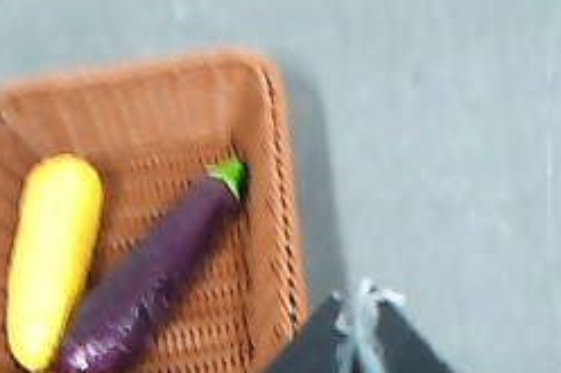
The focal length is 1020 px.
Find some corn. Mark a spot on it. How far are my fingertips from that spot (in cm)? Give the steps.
Where the fingertips would meet: pixel (365, 320), depth ~ 13.4 cm
Corn: pixel (50, 258), depth ~ 56.1 cm
Ahead = object depth - fingertip depth = 56.1 - 13.4 = 42.7 cm
Right of the fingertips ~ -17.3 cm
Down from the fingertips ~ 4.9 cm
Straight-line distance = sqrt(ahead**2 + right**2 + down**2) = sqrt(42.7**2 + (-17.3)**2 + 4.9**2) = 46.3 cm
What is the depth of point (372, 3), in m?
0.751
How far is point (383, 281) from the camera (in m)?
0.603
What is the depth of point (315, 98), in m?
0.697
